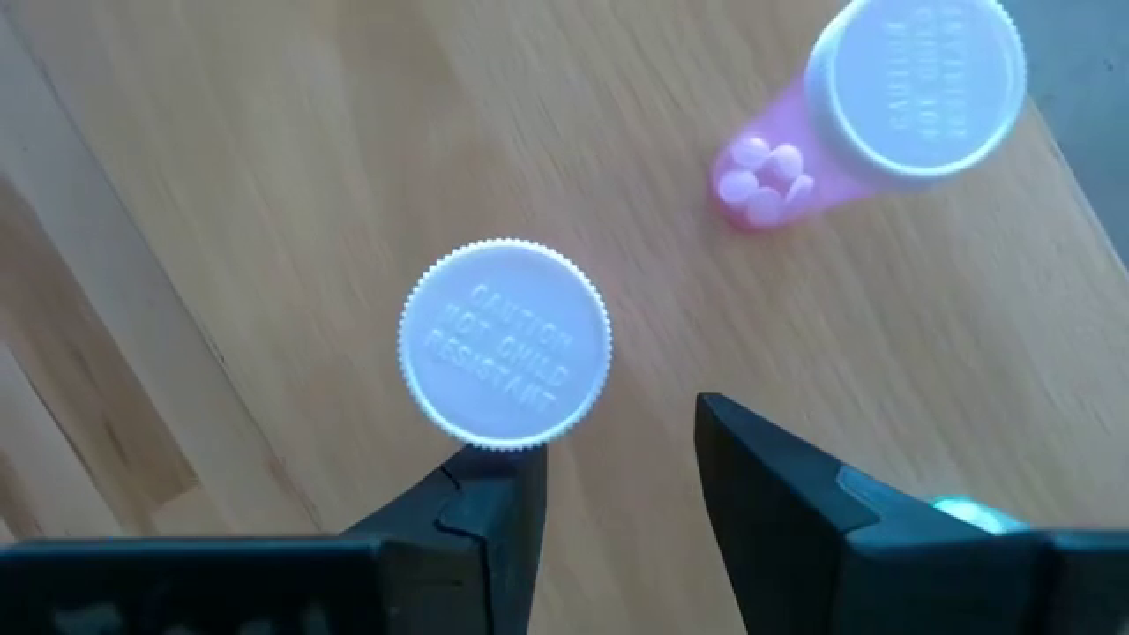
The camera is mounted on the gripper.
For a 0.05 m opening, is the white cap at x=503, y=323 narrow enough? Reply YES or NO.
YES
